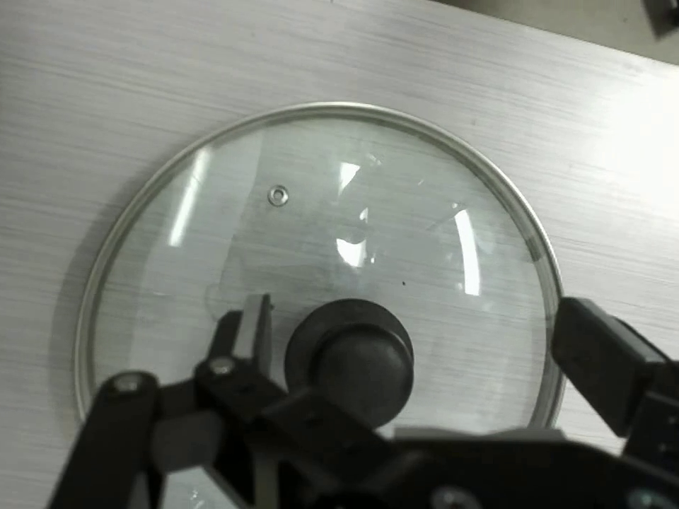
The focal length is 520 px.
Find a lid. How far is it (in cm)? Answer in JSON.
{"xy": [332, 209], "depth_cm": 26.1}
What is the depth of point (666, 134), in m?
0.28
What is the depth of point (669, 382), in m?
0.11
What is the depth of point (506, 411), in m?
0.28
